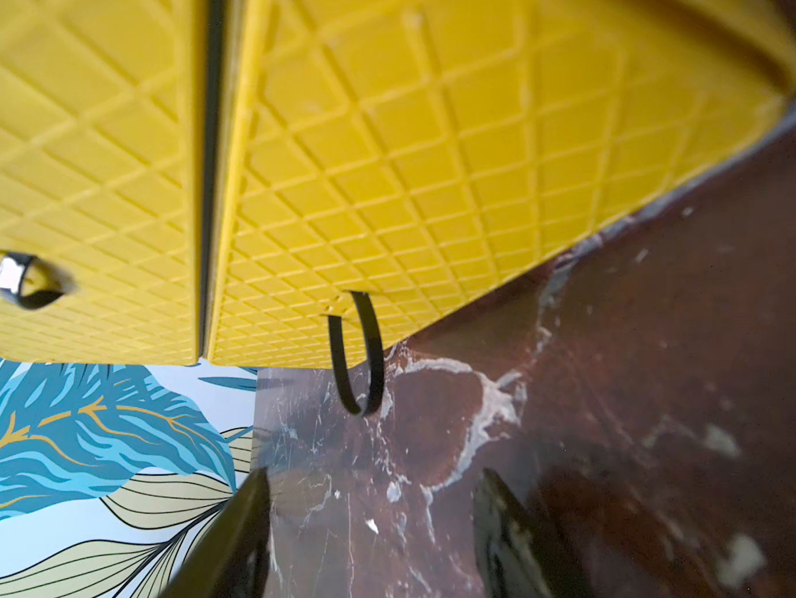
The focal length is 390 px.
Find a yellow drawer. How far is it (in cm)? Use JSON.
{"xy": [492, 80], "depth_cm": 4.6}
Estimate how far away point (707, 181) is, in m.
0.066
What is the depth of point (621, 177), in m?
0.062
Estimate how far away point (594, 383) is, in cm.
8.1
